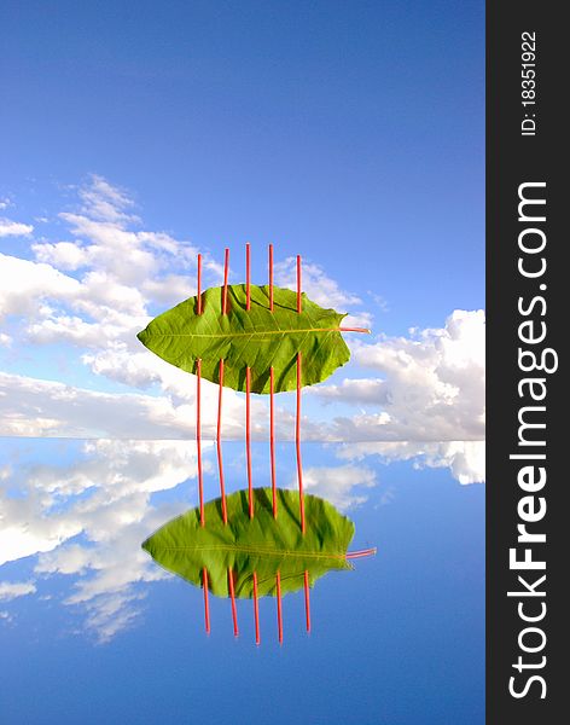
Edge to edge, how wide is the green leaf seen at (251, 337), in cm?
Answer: 9.6
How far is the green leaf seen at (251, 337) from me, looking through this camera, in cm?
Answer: 77.8
